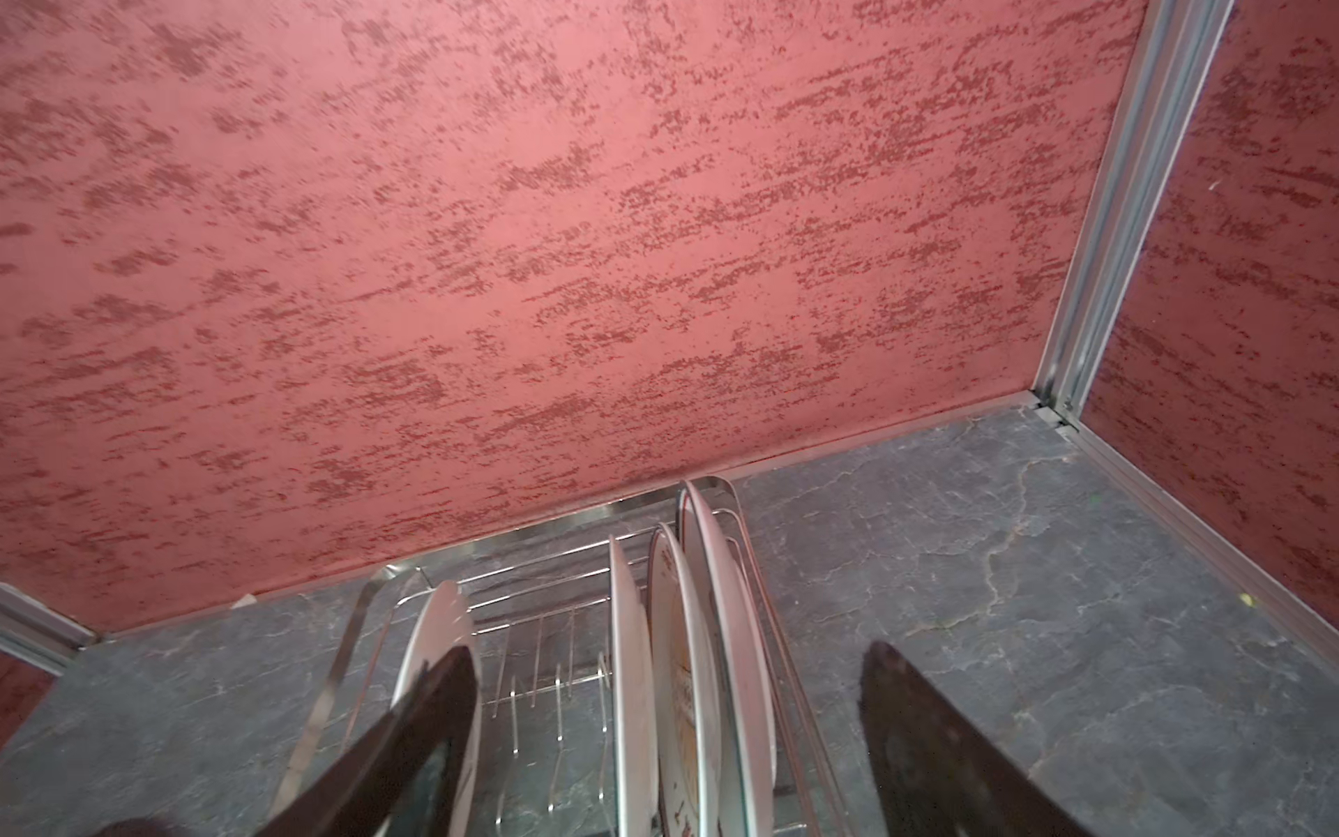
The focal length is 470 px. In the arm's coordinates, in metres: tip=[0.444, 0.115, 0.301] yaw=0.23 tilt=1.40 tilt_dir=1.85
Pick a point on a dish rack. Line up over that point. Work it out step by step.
Dish rack: pixel (537, 591)
Going straight down, the gripper lands: below the image
Error right in the image ≈ -0.202 m
Error up in the image ≈ 0.226 m
Image right, in the arm's axes = (cos(yaw), sin(yaw)) = (cos(0.23), sin(0.23)) = (0.974, 0.228)
Image up, in the arm's axes = (-sin(yaw), cos(yaw)) = (-0.228, 0.974)
Move = error right × image right + error up × image up = -0.202 × (0.974, 0.228) + 0.226 × (-0.228, 0.974) = (-0.248, 0.174) m
New position = tip + move = (0.444, 0.115) + (-0.248, 0.174) = (0.196, 0.289) m
Length of the move = √((-0.248)² + 0.174²) = 0.303 m
Lined up before the move (within 0.02 m)? 0.303 ≥ 0.02, so no
